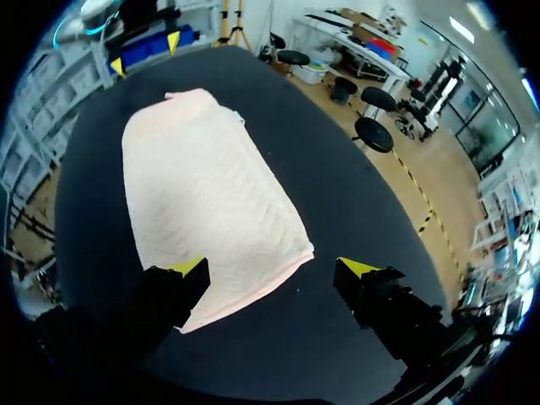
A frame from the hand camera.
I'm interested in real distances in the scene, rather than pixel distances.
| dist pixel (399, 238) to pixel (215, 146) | 34.5 cm |
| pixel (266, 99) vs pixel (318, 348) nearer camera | pixel (318, 348) |
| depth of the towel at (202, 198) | 22.8 cm |
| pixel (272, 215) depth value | 23.0 cm |
